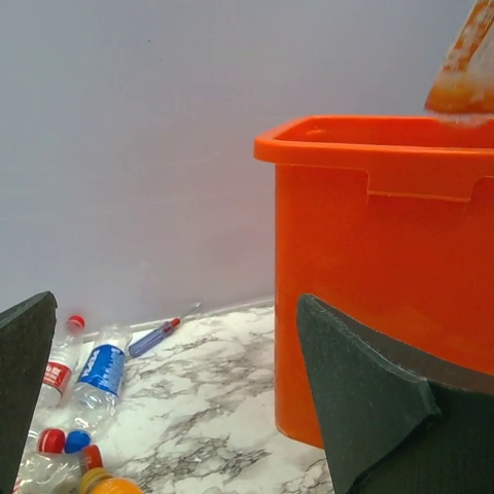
Looking at the blue label @ [102, 373], how wide is it? Reply in plain English.

5.6 cm

Judging from the image, how far is the orange-tinted bottle @ [93, 479] from the blue label @ [102, 373]? Reply in plain English.

17.5 cm or so.

Estimate the distance from the camera to the blue label @ [102, 373]. Reply in plain English.

I'd estimate 59.2 cm.

